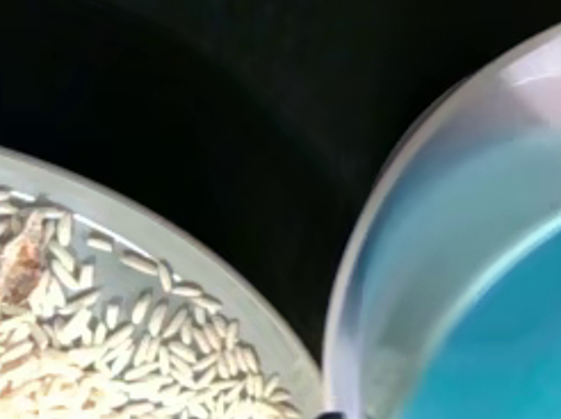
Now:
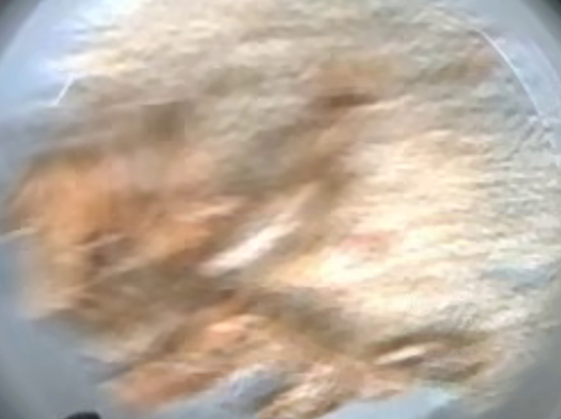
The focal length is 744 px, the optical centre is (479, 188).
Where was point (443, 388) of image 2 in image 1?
out of view
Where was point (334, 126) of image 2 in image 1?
out of view
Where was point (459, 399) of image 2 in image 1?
out of view
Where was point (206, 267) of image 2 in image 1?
out of view
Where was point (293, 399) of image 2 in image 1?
out of view
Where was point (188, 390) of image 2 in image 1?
out of view
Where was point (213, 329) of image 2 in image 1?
out of view
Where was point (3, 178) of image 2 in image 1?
out of view
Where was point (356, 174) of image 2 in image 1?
out of view
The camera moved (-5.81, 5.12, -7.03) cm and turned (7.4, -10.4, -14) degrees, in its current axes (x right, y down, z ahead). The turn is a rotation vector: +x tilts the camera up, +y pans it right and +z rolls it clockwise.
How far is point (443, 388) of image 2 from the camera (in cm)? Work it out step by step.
In image 1: out of view, so can't triangulate
Depth ≈ 23.7 cm
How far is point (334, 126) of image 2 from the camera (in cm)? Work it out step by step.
In image 1: out of view, so can't triangulate
Depth ≈ 20.2 cm
